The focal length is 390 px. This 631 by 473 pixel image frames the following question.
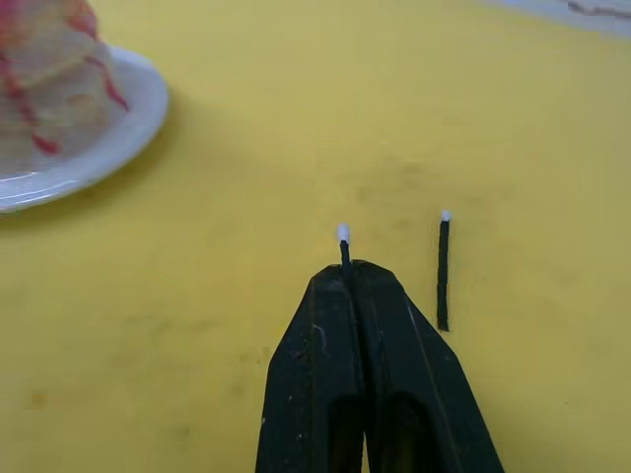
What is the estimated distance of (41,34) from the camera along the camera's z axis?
0.409ft

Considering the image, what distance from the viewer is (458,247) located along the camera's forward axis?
14.7 cm

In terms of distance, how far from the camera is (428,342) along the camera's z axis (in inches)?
2.66

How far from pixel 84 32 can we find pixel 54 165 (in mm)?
50

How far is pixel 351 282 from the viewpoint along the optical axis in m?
0.084

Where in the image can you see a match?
(344, 245)

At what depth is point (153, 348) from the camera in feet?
0.390

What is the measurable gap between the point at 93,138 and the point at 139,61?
0.064 meters

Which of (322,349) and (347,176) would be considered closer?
(322,349)

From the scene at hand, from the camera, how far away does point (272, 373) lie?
6.4 centimetres

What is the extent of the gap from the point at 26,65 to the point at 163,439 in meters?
0.124

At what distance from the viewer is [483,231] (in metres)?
0.152

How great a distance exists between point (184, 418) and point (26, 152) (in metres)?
0.112

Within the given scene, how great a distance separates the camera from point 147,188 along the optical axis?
16.1 cm

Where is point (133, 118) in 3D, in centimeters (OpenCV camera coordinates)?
(-7.8, -5.1, 16.8)

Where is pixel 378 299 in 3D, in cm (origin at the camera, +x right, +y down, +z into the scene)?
(1.2, 1.2, 7.5)

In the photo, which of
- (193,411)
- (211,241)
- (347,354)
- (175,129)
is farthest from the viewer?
(175,129)
